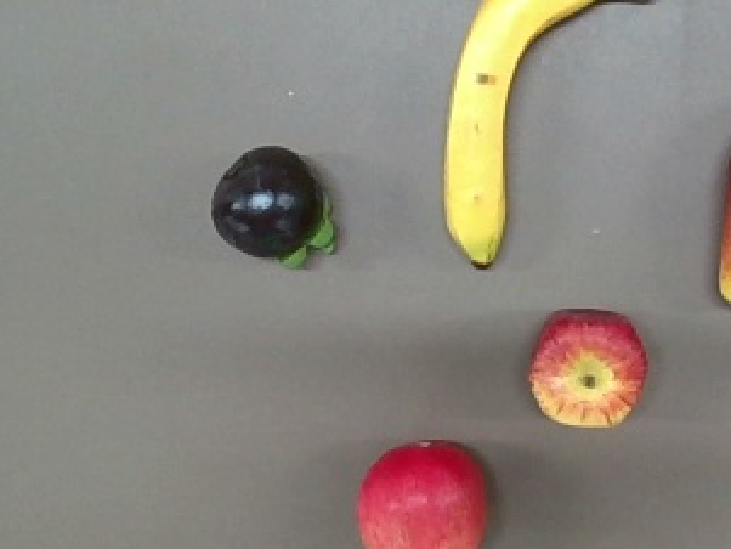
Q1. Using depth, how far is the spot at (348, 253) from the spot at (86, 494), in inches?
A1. 9.3 inches.

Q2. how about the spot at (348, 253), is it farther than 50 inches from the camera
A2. No.

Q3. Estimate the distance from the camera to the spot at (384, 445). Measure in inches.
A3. 23.3 inches.

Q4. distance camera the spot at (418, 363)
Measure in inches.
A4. 22.8 inches.

